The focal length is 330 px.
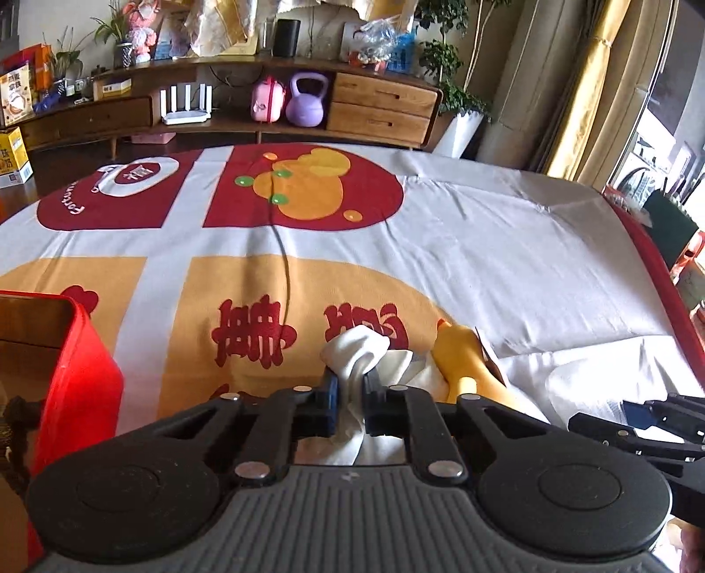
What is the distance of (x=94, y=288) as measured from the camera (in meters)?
0.200

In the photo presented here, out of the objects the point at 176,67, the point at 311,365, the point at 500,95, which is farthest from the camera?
the point at 500,95

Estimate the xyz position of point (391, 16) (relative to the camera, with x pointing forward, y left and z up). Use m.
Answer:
(1.177, -0.204, 1.357)

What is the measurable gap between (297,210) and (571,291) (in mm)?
316

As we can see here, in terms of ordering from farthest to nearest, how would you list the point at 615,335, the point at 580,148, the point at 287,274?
the point at 580,148 > the point at 615,335 > the point at 287,274

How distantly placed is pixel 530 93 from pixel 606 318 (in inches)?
62.89

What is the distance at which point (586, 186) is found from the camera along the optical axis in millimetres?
474

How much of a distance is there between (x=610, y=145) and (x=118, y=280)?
2.013 metres

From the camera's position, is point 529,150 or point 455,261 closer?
point 455,261

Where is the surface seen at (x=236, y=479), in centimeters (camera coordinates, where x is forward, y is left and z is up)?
(5.6, 2.2, -3.7)

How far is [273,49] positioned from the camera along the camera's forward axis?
1.290 metres

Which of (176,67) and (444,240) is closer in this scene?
(444,240)

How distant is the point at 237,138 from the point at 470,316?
166.8 centimetres

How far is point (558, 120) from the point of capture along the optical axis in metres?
1.280

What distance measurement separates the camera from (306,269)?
0.258m

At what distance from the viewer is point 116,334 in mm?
181

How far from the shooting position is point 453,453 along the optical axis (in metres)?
0.063

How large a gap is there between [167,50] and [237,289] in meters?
1.767

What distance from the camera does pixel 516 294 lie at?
0.290 m

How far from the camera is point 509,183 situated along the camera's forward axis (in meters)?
0.505

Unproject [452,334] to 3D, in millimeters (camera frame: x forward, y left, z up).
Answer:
(182, -59, -23)

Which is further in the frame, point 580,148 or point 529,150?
point 529,150

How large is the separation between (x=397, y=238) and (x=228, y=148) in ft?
0.891
